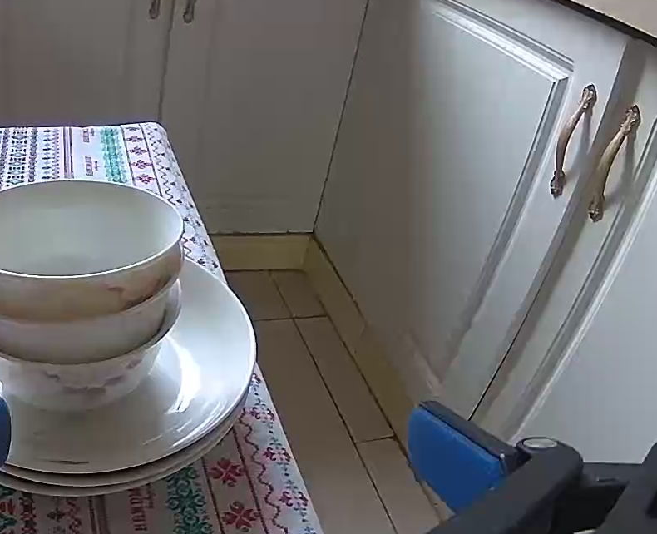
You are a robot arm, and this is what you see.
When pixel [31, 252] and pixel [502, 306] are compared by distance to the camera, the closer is pixel [31, 252].
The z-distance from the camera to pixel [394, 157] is 110 centimeters.
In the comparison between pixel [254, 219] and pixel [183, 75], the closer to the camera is pixel [183, 75].
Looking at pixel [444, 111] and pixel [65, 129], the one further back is pixel [444, 111].
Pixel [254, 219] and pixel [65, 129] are 77 centimeters apart.
